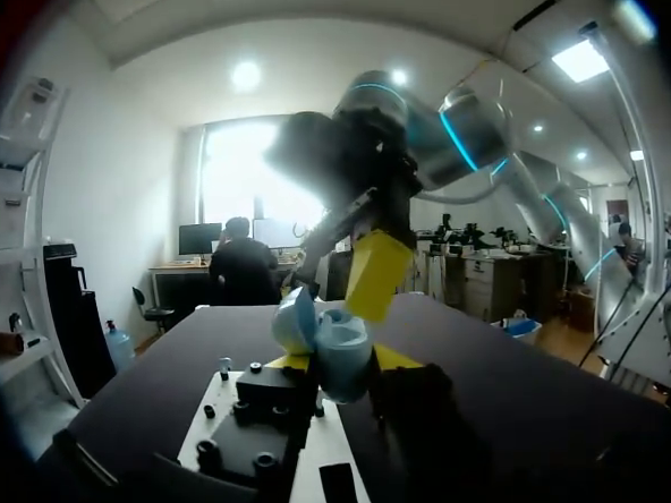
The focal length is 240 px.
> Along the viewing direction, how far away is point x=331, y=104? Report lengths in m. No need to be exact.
2.4 metres
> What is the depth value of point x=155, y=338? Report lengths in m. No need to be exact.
1.8 metres
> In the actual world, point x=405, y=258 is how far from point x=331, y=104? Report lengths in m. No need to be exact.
2.9 metres
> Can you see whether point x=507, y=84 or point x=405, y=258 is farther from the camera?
point x=507, y=84
